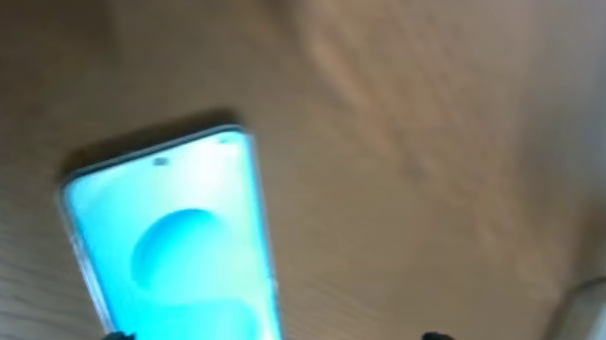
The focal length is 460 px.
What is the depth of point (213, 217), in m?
0.18
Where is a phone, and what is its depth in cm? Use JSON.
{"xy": [165, 203], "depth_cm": 16.9}
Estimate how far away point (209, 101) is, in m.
0.18
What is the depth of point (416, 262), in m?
0.30
